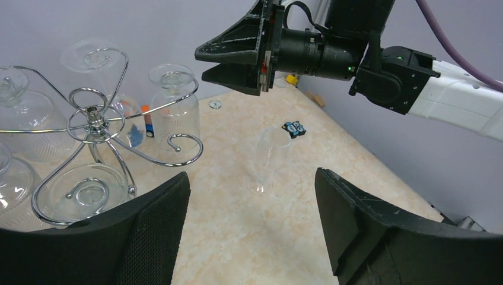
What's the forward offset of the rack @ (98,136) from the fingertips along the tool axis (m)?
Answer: Close to 0.107 m.
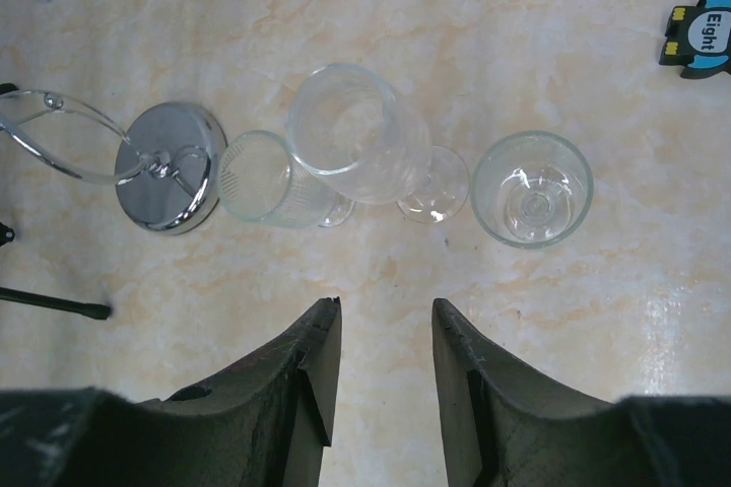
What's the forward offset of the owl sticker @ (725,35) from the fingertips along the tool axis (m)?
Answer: Close to 0.225 m.
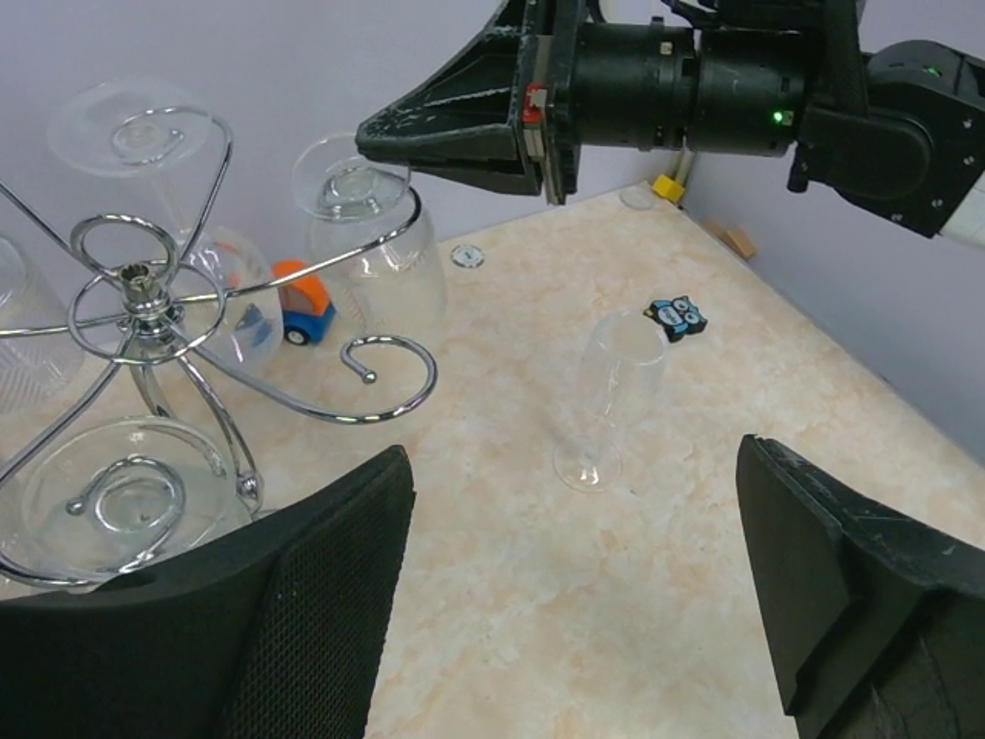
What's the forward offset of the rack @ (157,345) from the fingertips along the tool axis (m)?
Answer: Close to 0.103 m.
